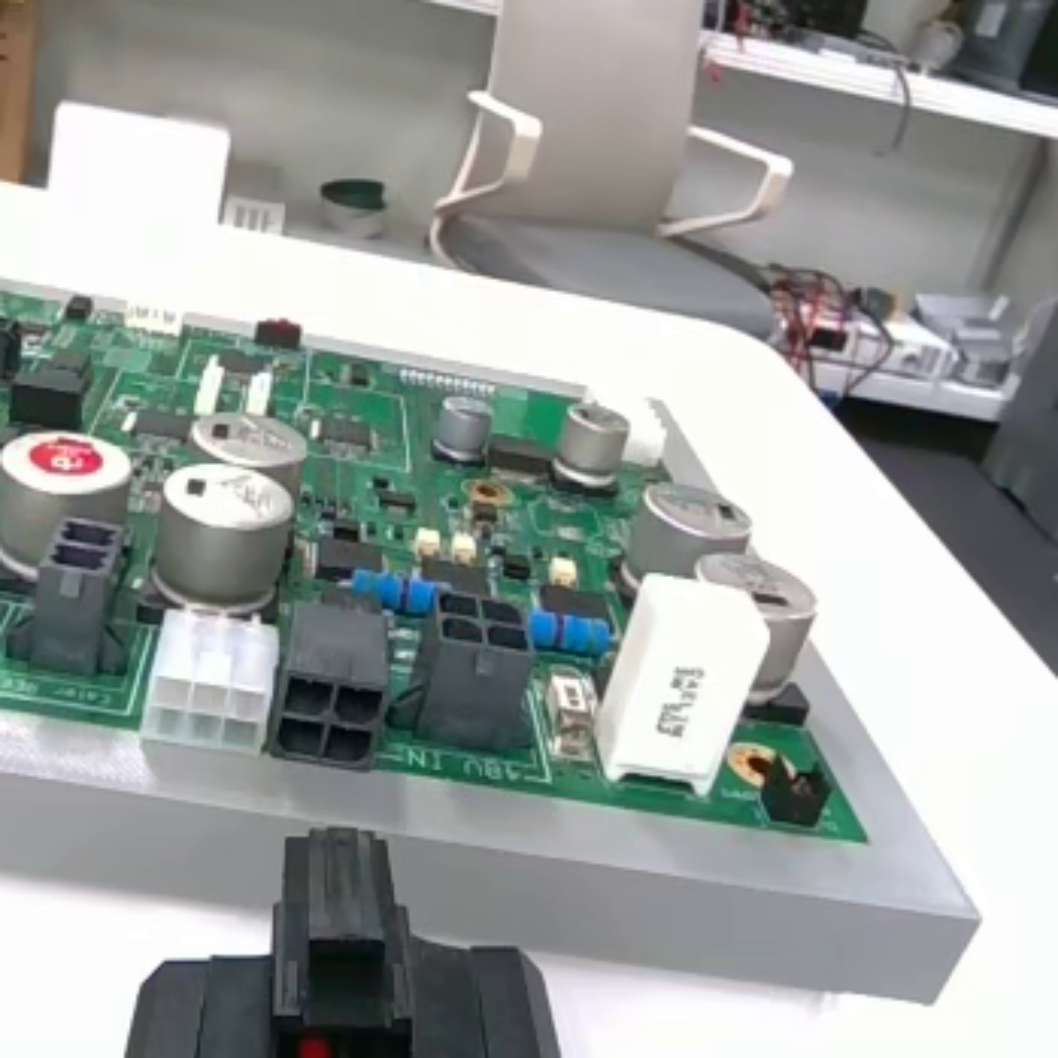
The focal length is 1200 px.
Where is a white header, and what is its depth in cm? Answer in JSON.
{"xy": [210, 668], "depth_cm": 14.3}
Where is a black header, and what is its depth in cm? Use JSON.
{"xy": [325, 674], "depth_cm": 14.2}
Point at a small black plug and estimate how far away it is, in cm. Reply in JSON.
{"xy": [338, 938], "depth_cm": 10.4}
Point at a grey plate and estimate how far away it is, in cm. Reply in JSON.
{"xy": [565, 865], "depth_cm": 14.0}
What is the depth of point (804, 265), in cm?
308.7
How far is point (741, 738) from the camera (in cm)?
16.9
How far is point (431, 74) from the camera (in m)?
2.847
